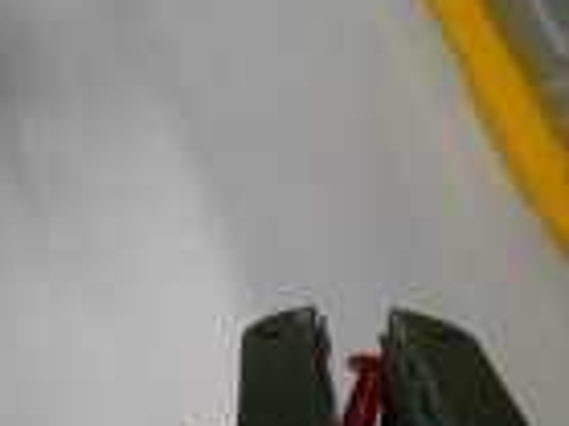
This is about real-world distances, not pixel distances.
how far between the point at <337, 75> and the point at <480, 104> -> 0.065 metres.
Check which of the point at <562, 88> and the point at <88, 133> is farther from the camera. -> The point at <88, 133>.
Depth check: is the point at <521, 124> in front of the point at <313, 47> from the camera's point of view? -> Yes.
